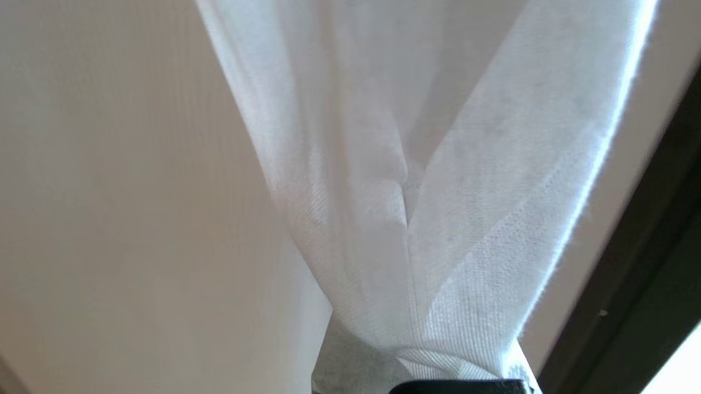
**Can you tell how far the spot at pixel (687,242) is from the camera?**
~281 millimetres

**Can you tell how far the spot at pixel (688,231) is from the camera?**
~276 millimetres

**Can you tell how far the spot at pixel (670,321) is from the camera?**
~324 millimetres

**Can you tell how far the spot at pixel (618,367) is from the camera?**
~371 millimetres

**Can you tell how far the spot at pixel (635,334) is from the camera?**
~343 millimetres

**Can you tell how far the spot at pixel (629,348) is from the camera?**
~354 millimetres

